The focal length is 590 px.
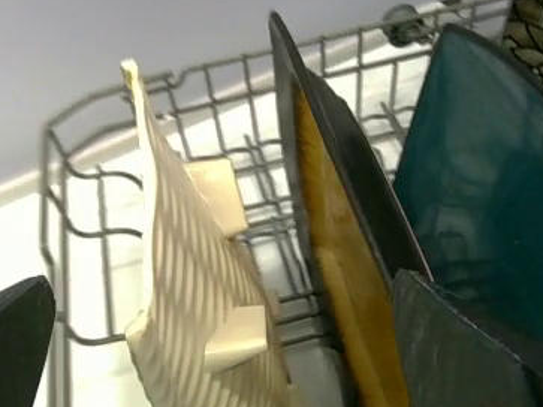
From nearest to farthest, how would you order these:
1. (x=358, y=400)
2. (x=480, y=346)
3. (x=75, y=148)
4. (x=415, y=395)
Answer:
1. (x=480, y=346)
2. (x=415, y=395)
3. (x=358, y=400)
4. (x=75, y=148)

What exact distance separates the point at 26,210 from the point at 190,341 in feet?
1.134

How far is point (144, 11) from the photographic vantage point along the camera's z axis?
466 mm

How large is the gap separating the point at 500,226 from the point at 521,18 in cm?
10.9

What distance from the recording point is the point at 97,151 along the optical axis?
1.692ft

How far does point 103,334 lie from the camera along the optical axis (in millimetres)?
398

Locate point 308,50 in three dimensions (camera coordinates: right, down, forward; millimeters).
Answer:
(34, -141, 547)

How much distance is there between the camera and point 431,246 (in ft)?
1.150

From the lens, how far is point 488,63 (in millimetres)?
264

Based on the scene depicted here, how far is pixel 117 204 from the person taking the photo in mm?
475

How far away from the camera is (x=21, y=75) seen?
0.451 m

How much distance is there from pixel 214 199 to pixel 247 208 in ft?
0.650

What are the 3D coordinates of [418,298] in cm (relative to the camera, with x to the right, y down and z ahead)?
(3.2, 2.1, 13.3)

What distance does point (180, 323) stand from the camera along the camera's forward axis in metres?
0.183

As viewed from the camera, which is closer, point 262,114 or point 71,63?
point 71,63

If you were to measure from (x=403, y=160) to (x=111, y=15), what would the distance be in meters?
0.253

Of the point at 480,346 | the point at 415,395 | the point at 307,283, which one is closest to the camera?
the point at 480,346

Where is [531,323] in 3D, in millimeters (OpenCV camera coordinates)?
(118, 55, 273)

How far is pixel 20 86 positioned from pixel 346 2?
30.4cm

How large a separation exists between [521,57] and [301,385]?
223 mm

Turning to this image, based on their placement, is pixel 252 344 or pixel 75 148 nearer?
pixel 252 344

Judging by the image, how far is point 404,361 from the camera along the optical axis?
0.469ft

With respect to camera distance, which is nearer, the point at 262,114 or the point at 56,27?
the point at 56,27
